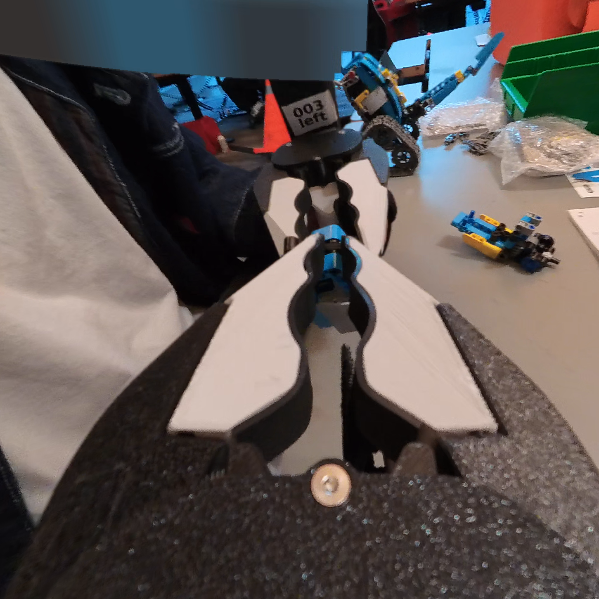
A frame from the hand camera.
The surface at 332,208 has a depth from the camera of 24.6 cm.
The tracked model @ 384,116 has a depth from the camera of 46.0 cm.
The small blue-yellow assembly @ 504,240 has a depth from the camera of 30.5 cm.
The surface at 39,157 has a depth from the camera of 23.7 cm.
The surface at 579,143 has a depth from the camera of 34.7 cm.
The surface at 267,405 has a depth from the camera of 7.1 cm.
